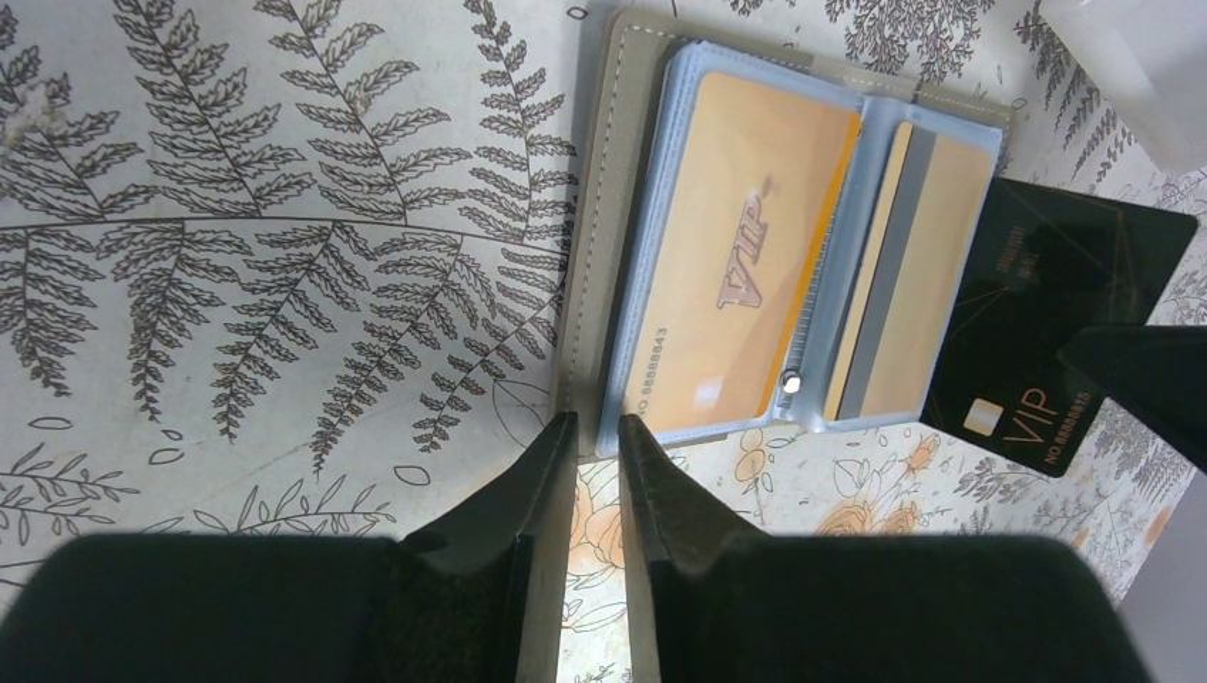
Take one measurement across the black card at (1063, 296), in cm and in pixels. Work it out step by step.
Physical span ≈ 8.5 cm
Opposite edges: (1009, 460), (1097, 198)
Apparent span = √((1097 − 1009)² + (460 − 198)²) = 276 px
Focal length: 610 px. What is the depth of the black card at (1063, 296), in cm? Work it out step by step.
Depth = focal length × physical span / apparent span = 610 × 8.5 / 276 = 18.8 cm
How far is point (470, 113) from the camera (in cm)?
11.6
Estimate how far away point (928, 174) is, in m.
0.170
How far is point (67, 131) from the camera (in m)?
0.088
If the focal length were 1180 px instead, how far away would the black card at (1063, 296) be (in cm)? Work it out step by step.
Depth = focal length × physical span / apparent span = 1180 × 8.5 / 276 = 36.3 cm
